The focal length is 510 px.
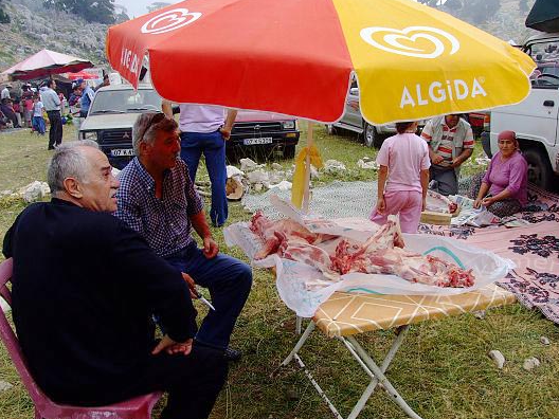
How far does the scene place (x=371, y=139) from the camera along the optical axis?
11.9m

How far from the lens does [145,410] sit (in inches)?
84.7

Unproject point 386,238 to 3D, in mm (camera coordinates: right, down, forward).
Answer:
(602, 163, 2846)

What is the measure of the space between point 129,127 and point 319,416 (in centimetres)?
673

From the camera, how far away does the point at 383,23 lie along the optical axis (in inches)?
81.1

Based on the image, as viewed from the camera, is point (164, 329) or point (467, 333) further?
point (467, 333)

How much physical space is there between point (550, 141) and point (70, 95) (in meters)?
29.2

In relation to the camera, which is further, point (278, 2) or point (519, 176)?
point (519, 176)

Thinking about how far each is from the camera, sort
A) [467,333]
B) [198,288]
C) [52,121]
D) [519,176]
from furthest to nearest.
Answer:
[52,121], [519,176], [198,288], [467,333]

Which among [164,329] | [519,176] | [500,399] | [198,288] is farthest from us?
[519,176]

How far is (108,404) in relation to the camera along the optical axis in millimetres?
2150

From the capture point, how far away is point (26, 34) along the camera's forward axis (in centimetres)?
6376

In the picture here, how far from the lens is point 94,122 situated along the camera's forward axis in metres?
8.98

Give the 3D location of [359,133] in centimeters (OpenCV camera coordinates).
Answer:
(204, -193, 1303)

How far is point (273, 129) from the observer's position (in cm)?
1005

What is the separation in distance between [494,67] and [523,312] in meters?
2.62

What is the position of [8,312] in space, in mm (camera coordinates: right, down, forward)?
(-2087, 798, 4041)

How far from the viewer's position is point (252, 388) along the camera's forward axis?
10.5 feet

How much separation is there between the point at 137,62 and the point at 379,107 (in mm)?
985

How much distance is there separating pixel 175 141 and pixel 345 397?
1.82m

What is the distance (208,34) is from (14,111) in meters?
23.3

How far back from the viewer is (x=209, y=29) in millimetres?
2049

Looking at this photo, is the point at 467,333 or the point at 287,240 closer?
the point at 287,240
